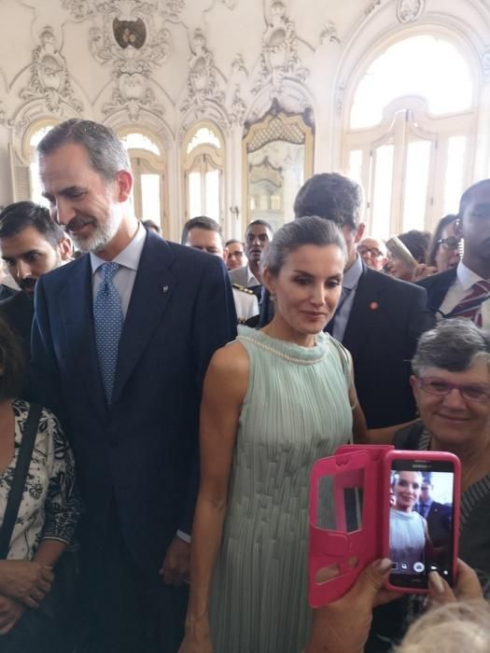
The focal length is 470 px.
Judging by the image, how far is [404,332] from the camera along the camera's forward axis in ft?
5.68

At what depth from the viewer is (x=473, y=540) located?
1.14m

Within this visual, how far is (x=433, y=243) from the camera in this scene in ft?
10.8

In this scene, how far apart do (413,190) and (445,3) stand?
9.04ft

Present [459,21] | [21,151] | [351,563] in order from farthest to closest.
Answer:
[21,151] > [459,21] > [351,563]

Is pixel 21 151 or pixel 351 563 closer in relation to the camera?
pixel 351 563

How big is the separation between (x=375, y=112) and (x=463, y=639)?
929 cm

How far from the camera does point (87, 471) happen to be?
5.40 feet

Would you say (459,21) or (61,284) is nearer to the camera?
(61,284)

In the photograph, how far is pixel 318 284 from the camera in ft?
4.39

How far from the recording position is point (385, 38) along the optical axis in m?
7.86

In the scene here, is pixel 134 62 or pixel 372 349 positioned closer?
pixel 372 349

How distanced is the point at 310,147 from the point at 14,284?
24.8 ft

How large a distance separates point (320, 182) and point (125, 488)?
1.27 m

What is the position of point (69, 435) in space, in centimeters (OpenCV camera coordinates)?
(-63, 39, 169)

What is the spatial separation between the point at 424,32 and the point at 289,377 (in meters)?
8.26

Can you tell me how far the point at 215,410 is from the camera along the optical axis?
1342 millimetres

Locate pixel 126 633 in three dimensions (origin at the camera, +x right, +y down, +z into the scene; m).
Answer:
(-0.46, 1.20, 1.83)

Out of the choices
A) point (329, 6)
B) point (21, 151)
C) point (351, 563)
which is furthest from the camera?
point (21, 151)

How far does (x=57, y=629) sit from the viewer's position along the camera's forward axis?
1.64 m

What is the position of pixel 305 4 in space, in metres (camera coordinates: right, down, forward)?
(1.14, -6.04, 8.78)

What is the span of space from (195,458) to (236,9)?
35.9 ft

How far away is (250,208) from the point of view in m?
10.5
